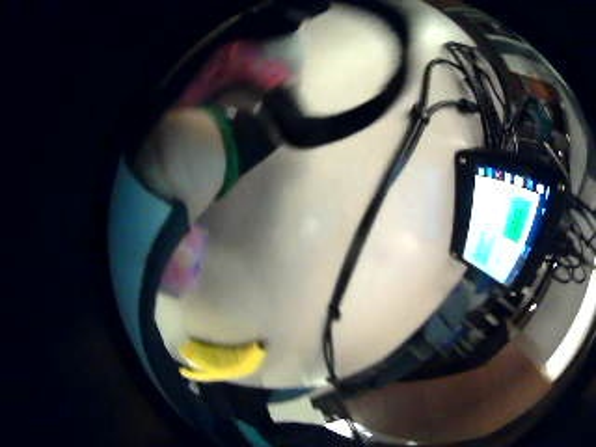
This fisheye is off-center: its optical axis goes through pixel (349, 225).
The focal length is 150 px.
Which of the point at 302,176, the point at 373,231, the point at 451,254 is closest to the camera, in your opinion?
the point at 302,176

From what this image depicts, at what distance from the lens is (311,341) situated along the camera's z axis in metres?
0.14

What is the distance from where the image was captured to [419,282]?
0.17 metres

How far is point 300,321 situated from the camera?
12.5 cm

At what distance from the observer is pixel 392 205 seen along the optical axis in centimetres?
11.7

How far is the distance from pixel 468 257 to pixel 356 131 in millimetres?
177

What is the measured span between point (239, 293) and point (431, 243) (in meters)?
0.19

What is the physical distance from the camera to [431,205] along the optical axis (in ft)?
0.44

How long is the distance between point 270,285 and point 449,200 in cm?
19.0

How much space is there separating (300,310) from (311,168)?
4.65 inches

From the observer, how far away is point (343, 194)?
0.10 meters

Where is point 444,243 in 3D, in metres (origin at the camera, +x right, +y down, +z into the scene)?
(0.117, 0.022, 0.165)

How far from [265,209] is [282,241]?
0.078 feet

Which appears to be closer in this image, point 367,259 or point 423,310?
point 367,259

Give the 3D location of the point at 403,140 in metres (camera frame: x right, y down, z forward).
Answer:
(0.041, -0.064, 0.100)

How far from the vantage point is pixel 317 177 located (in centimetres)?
8.9

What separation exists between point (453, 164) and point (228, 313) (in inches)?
10.42

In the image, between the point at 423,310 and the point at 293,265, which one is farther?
the point at 423,310

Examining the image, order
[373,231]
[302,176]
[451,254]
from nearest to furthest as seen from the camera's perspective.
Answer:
[302,176] < [373,231] < [451,254]

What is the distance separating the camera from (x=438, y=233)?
0.504ft

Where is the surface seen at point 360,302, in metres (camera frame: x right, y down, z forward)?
(0.011, 0.080, 0.144)

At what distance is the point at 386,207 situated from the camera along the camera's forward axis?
11.6 centimetres

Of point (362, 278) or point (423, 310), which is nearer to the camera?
point (362, 278)
